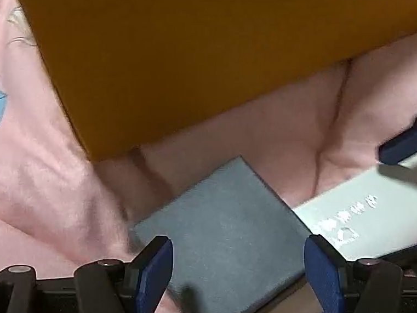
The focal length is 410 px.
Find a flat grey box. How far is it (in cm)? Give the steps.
Position in the image: (234, 248)
Endpoints: (171, 291), (290, 209)
Apparent size = √((290 - 171)² + (291 - 209)²) = 145 px
Physical size ≈ 6.8 cm
Depth = focal length · physical size / apparent size = 410 · 6.8 / 145 = 19.2 cm
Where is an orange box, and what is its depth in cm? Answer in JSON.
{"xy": [239, 1], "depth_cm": 18.9}
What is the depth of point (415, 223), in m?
0.210
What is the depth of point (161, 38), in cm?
18.2
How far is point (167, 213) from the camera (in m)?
0.197
